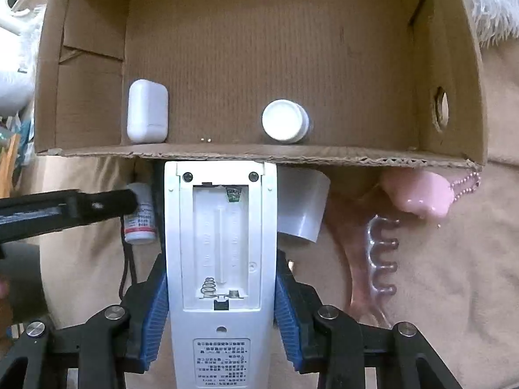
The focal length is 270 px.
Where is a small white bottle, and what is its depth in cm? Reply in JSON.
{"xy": [140, 225], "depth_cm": 20.4}
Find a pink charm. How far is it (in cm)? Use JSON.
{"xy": [421, 192], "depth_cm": 12.5}
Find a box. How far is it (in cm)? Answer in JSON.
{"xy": [325, 0], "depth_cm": 15.8}
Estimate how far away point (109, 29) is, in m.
0.23
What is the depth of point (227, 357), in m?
0.10
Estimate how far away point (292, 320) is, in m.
0.08
